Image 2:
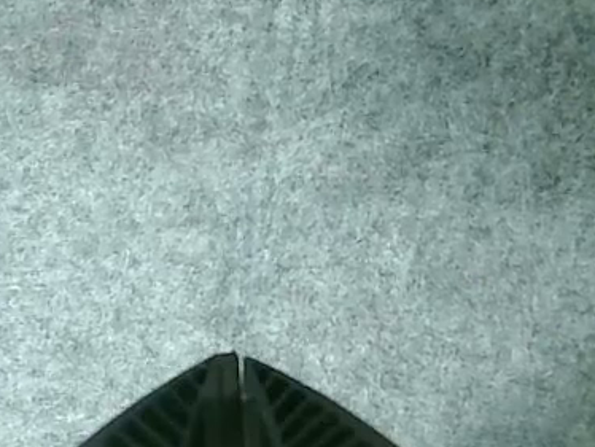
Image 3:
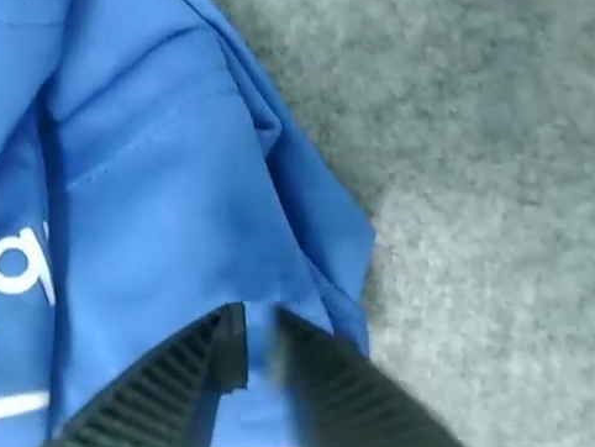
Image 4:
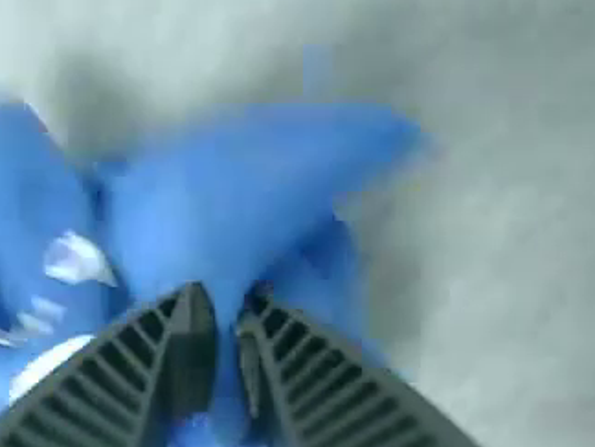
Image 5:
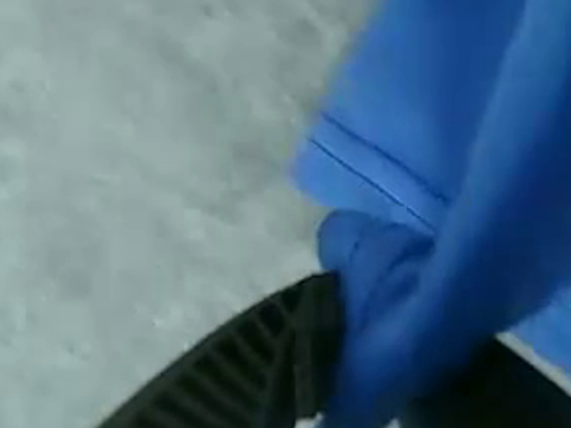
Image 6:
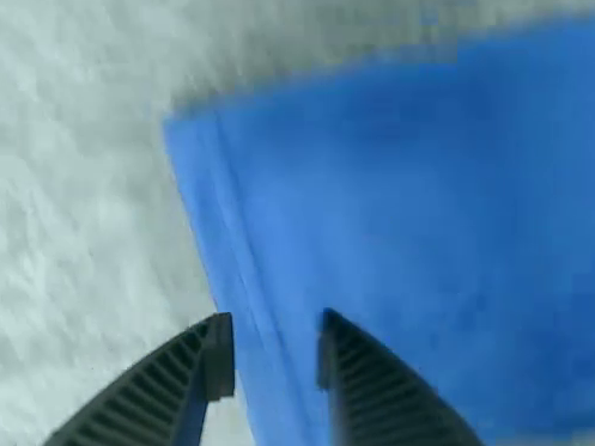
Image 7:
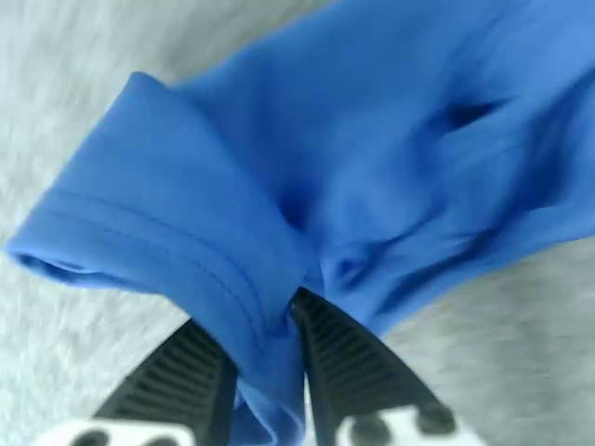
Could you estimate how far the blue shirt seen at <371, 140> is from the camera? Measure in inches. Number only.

6.6

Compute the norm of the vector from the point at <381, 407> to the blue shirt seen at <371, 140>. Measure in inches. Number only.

4.4

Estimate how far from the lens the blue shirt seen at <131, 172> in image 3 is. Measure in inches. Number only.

5.3

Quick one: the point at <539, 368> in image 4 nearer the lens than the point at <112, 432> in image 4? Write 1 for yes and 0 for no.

0

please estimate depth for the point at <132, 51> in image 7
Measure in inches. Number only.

7.3

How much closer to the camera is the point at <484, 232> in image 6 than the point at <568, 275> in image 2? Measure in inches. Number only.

1.1

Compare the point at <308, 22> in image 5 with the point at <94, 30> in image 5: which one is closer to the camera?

point at <308, 22> in image 5

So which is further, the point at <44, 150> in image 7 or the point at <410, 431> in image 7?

point at <44, 150> in image 7

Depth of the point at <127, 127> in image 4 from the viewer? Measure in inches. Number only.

12.7

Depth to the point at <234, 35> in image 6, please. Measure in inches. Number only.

7.0

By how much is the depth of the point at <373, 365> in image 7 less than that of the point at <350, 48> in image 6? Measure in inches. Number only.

3.3

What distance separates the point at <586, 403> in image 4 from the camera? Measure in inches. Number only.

11.2

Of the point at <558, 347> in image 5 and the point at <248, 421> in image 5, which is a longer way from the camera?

point at <558, 347> in image 5

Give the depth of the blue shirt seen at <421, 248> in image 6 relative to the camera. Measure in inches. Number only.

7.5

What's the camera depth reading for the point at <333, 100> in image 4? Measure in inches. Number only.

12.0

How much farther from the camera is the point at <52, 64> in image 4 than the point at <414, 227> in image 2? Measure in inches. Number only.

4.5

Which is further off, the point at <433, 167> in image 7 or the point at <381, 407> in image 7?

point at <433, 167> in image 7

